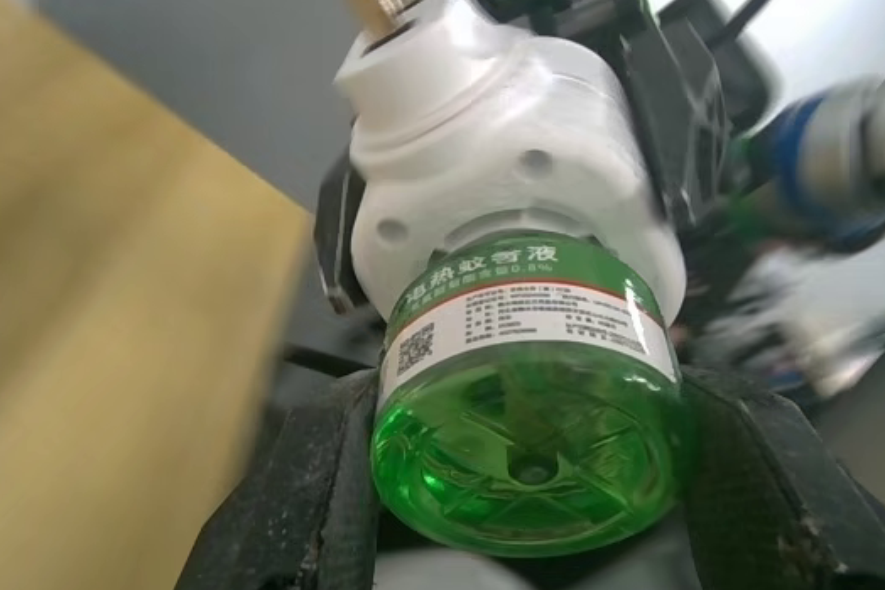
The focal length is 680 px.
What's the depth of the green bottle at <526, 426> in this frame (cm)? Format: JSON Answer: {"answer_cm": 8.3}
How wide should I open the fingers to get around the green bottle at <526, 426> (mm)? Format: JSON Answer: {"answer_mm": 36}
